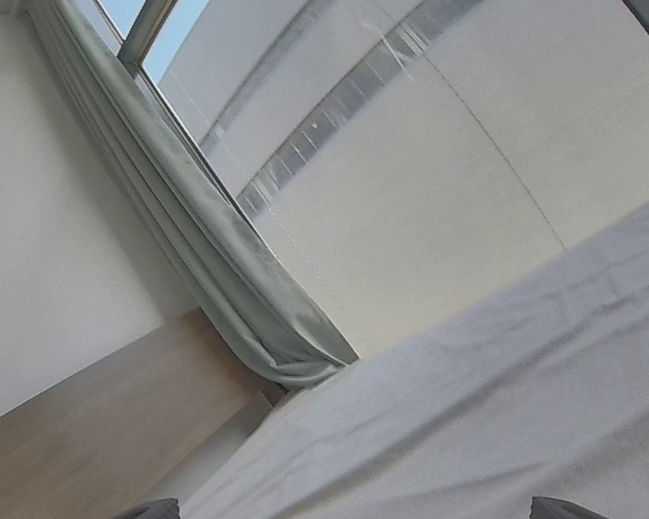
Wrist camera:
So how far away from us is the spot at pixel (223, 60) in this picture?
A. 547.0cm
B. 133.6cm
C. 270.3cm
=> B.
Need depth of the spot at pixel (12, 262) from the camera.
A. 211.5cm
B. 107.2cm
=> B.
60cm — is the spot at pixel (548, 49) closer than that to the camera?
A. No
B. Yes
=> A.
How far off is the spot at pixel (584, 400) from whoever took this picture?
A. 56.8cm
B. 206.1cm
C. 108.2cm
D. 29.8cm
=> D.
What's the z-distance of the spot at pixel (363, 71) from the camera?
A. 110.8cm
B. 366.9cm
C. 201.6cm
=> A.
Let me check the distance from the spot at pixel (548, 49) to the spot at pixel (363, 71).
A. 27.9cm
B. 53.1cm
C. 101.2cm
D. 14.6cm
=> B.
